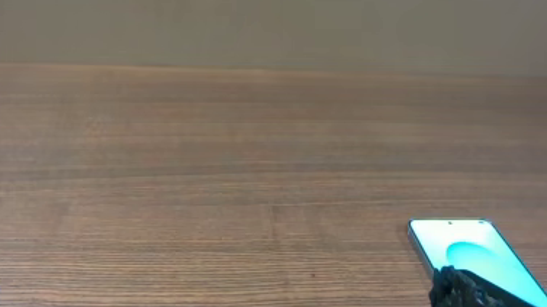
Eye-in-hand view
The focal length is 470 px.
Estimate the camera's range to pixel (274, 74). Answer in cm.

62.3 centimeters

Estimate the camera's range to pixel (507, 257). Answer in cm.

36.7 centimeters

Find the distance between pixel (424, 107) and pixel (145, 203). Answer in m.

0.368 meters

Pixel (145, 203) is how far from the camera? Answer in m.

0.378 meters

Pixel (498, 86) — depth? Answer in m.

0.672 meters

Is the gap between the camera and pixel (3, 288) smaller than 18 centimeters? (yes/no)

No

